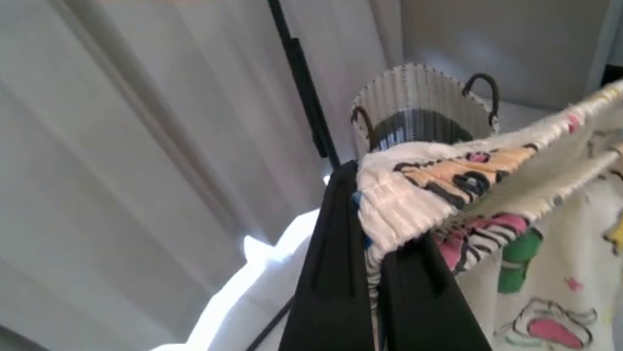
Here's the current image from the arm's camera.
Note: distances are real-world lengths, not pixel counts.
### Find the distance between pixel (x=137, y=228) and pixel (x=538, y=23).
Roughly 146.3 cm

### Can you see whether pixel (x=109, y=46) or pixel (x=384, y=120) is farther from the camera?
Pixel (x=384, y=120)

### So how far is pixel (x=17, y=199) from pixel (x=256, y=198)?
Roughly 62.5 cm

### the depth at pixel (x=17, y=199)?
Roughly 84.1 cm

